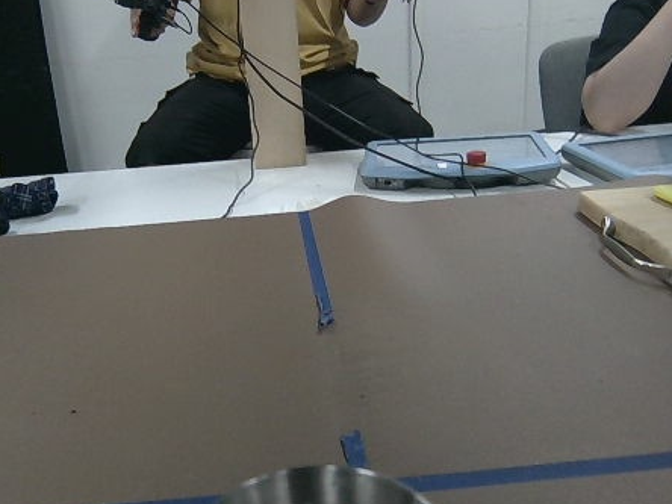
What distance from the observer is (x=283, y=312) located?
47.1 cm

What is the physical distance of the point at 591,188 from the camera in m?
0.67

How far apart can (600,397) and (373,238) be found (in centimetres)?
26.8

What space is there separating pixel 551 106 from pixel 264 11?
0.93 m

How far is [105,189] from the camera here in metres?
1.19

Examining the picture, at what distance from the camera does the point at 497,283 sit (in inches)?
19.53

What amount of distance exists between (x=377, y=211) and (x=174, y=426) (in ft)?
1.17

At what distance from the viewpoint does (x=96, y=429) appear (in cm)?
35.3

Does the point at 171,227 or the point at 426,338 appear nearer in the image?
the point at 426,338

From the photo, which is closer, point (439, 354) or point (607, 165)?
point (439, 354)

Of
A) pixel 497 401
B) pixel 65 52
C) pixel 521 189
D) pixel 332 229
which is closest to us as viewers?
pixel 497 401

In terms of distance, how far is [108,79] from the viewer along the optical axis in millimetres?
2369

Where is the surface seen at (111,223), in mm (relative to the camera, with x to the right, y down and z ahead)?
(-327, -42, 1006)

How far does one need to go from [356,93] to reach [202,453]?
1281mm

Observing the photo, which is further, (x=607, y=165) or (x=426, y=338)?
(x=607, y=165)

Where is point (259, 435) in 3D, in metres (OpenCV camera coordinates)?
(-0.037, 0.090, 0.343)

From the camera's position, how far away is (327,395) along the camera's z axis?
37.4cm

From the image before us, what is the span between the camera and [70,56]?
2.32 metres

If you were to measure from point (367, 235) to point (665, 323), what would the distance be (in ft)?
0.80

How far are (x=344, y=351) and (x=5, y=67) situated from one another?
2164mm

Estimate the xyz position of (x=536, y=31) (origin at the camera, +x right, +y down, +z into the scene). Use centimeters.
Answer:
(70.4, -77.9, 253.4)

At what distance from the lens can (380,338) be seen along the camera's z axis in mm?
431

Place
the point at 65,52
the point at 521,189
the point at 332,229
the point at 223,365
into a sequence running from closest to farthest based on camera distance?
the point at 223,365 → the point at 332,229 → the point at 521,189 → the point at 65,52
